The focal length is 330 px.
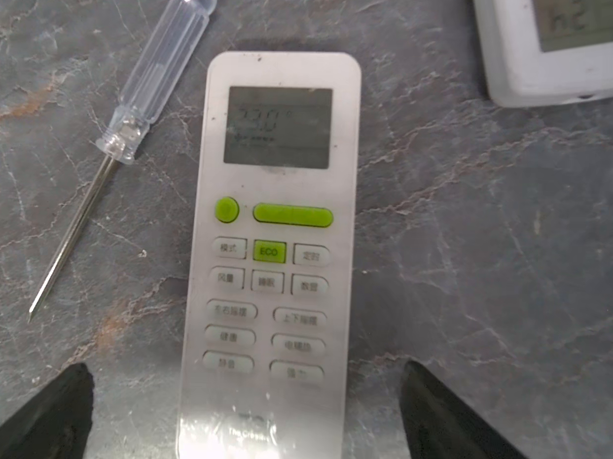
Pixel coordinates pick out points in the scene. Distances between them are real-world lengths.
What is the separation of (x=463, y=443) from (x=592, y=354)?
0.085m

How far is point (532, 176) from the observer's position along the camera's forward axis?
0.135 metres

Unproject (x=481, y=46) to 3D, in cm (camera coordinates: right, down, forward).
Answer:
(6.4, -6.6, 13.4)

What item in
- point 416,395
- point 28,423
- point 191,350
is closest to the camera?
point 28,423

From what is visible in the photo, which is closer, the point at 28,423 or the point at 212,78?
the point at 28,423

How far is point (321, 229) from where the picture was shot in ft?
0.388

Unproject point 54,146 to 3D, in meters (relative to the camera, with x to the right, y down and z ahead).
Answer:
(-0.110, -0.034, 0.125)

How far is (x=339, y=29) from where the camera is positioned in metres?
0.132

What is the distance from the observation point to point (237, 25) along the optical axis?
0.130 meters

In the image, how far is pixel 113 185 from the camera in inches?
5.01

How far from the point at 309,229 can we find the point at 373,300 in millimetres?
37

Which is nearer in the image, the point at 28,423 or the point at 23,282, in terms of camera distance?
the point at 28,423

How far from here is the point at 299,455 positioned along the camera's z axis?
0.118 metres

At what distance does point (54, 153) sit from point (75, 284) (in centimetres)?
5.4

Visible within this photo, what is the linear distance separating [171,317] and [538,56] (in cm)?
15.5

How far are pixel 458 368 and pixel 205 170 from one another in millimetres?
112

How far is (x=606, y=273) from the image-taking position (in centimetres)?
13.6

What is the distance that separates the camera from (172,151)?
12.9cm

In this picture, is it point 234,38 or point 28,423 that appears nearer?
point 28,423

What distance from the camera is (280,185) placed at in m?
0.118

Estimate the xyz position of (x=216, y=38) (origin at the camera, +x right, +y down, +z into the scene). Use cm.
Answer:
(-3.8, -7.6, 13.0)

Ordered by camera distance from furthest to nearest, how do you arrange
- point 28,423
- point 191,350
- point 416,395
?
1. point 191,350
2. point 416,395
3. point 28,423

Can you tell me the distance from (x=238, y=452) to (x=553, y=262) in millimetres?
125
